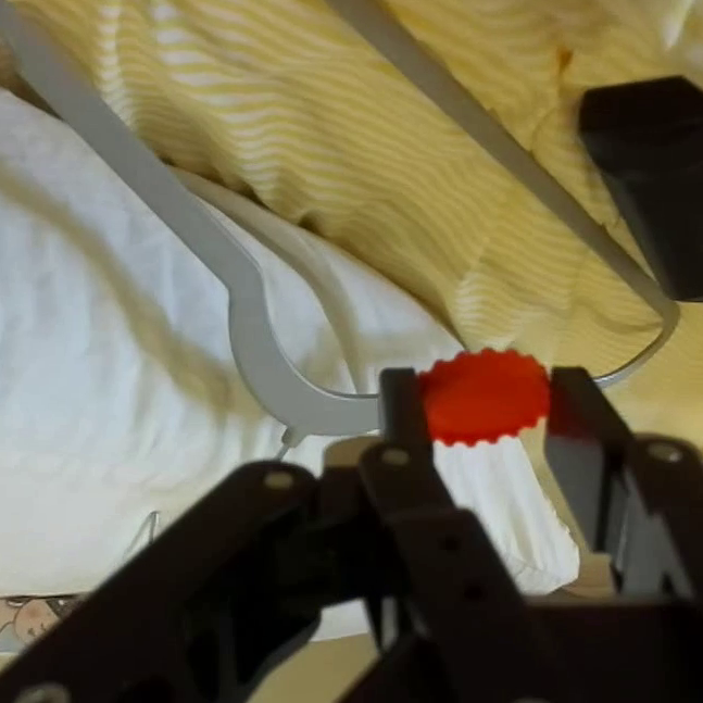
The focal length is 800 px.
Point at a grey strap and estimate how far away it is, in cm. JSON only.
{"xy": [397, 41], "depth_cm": 25.1}
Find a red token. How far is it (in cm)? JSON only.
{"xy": [484, 389], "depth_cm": 16.6}
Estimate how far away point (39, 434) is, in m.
0.25
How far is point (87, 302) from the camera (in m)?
0.26
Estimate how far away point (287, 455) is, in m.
0.33
